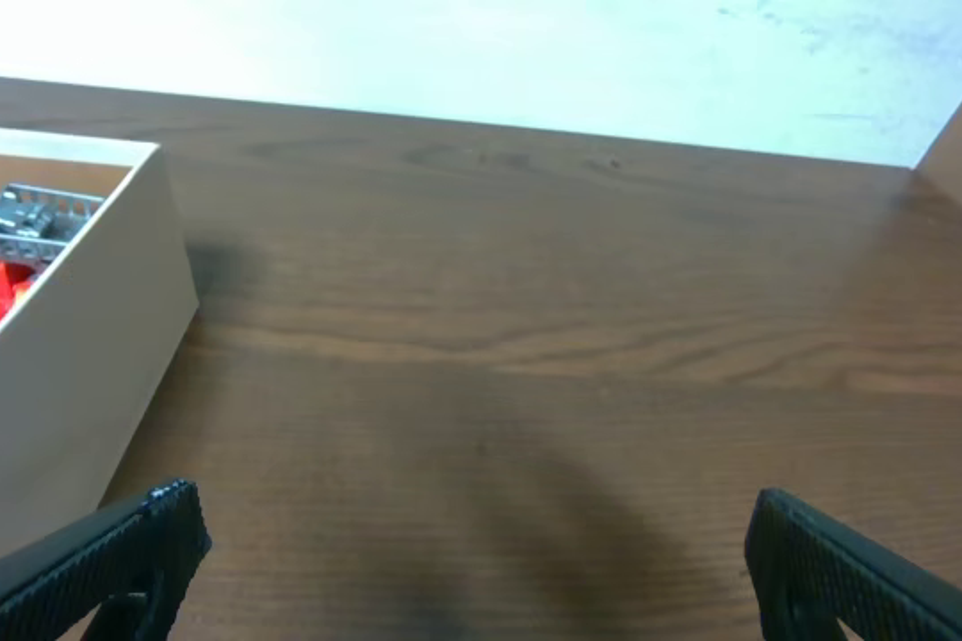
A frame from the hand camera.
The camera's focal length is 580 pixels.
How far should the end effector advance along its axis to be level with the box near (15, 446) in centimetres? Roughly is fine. about 8 centimeters
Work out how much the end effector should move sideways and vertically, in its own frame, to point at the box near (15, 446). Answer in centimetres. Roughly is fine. 15 centimeters left and 4 centimeters down
